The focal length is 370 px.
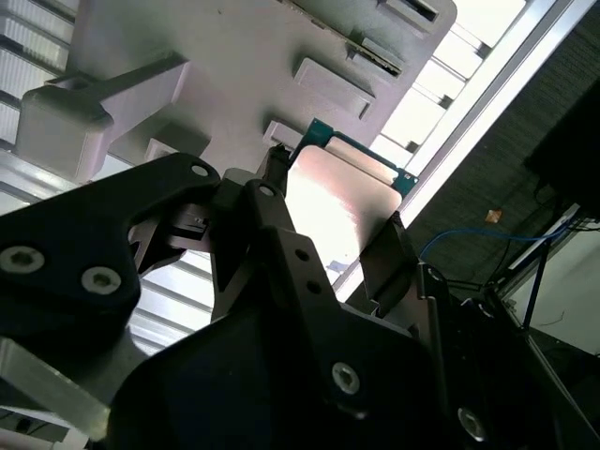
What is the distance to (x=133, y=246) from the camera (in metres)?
0.092

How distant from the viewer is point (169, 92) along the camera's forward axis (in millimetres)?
246

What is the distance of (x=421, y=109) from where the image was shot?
270 mm

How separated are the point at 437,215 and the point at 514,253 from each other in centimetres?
32.2

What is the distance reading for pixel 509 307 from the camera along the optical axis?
121.2cm

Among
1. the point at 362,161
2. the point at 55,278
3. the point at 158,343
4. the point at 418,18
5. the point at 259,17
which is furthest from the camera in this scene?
the point at 158,343

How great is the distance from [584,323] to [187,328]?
1447 millimetres

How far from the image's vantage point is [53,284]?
6.0 centimetres

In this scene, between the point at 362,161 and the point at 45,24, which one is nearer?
the point at 362,161

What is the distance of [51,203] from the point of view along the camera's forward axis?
7.4 cm

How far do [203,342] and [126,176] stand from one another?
0.050 metres

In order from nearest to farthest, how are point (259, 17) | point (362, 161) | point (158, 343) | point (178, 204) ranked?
point (178, 204) → point (362, 161) → point (259, 17) → point (158, 343)

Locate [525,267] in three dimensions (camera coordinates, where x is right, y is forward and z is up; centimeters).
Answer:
(69.2, 112.1, -13.6)

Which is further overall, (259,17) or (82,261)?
(259,17)

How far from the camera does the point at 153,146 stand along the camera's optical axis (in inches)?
9.55

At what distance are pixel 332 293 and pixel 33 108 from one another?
12.9cm

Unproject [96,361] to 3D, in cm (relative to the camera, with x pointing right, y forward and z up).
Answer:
(-3.4, 6.1, -2.3)

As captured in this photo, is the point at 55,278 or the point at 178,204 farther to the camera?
the point at 178,204

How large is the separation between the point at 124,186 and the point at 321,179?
0.230 feet

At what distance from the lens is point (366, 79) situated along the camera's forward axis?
0.254 metres

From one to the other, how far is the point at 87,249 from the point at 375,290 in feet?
0.320

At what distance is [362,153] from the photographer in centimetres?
14.1

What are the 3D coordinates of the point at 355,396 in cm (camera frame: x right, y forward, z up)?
(1.0, 6.1, -2.9)
